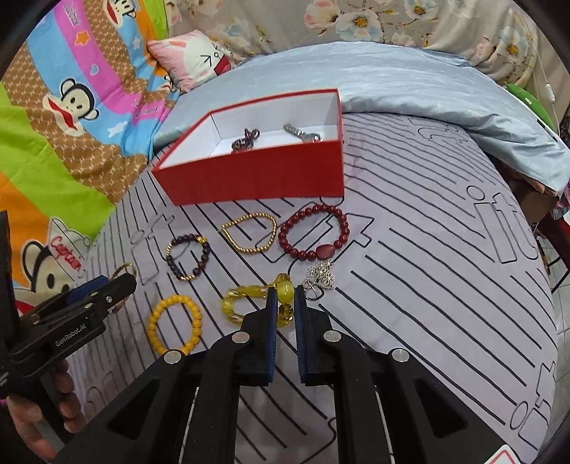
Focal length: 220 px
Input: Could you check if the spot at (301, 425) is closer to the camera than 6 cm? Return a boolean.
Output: false
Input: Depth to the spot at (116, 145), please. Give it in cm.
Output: ~39.5 cm
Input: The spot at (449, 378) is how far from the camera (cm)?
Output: ~10.0 cm
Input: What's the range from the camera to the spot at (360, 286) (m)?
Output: ~0.163 m
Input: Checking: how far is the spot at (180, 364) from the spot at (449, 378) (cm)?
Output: ~16.6 cm
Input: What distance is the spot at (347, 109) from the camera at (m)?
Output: ~0.328 m
